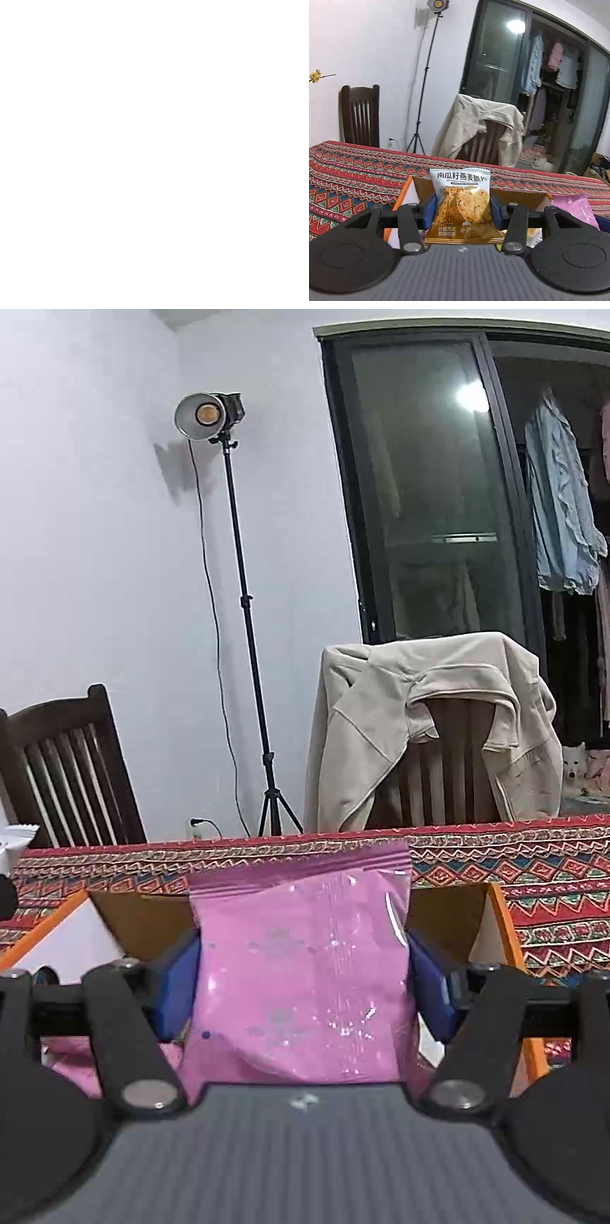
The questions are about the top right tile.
How big is the depth gap between the pink foil snack pouch located at <574, 207> and the white-and-gold oat crisp packet located at <461, 203>? Use a full sentence.
Relative to the camera, the pink foil snack pouch located at <574, 207> is deeper than the white-and-gold oat crisp packet located at <461, 203> by 0.03 m.
Give me the depth of the red patterned woven tablecloth located at <349, 171>. Use a full sentence.
The depth at the red patterned woven tablecloth located at <349, 171> is 0.43 m.
So which is further, point <530, 143> or point <496, 191>? Use a full sentence.
When point <530, 143> and point <496, 191> are compared by camera distance, the farther is point <530, 143>.
Tell me if point <427, 86> is beyond 3 m from the camera.
no
Quick sanity check: point <427, 85> more than 2 m out from the camera?
no
Guess how far point <481, 156> is from the lens. Use a full sentence.
The range from the camera to point <481, 156> is 1.26 m.
